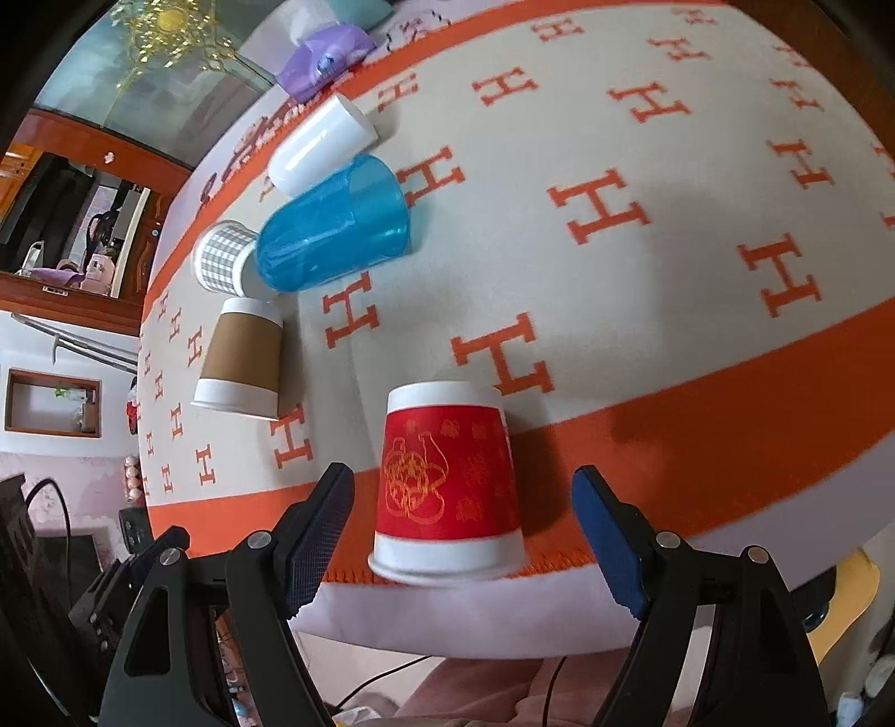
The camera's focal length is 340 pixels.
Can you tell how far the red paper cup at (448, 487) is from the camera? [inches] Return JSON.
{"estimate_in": 4.7}

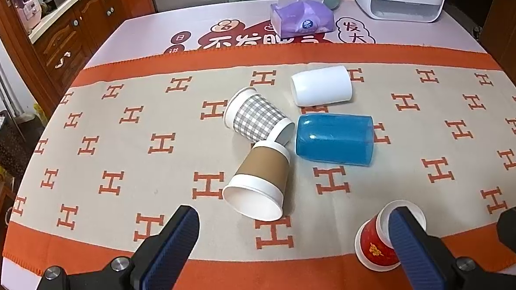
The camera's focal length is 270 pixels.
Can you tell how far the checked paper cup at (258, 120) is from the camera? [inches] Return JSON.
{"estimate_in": 14.4}

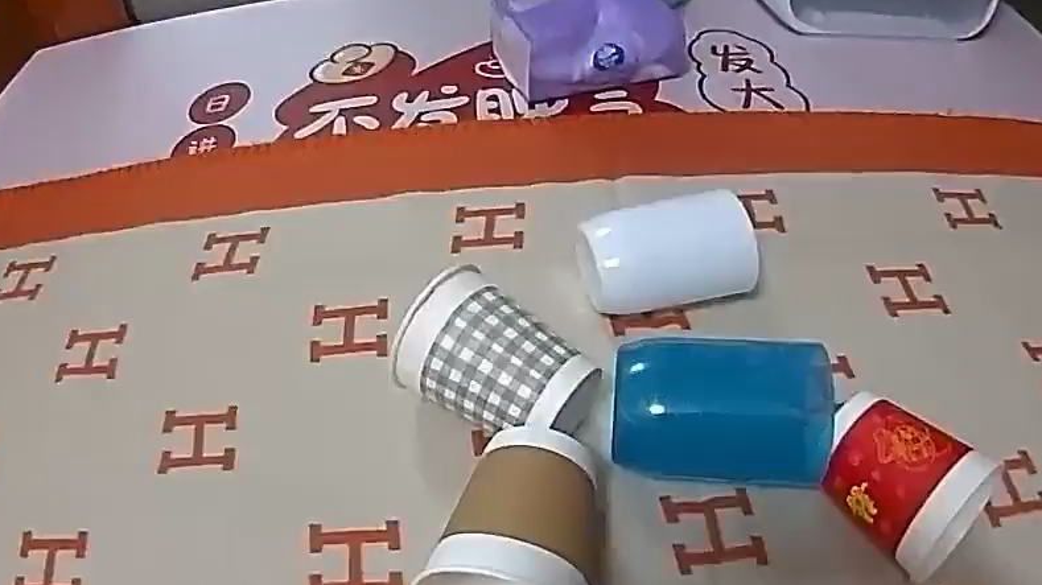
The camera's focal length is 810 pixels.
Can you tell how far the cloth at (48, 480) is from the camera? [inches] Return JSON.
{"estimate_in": 15.8}

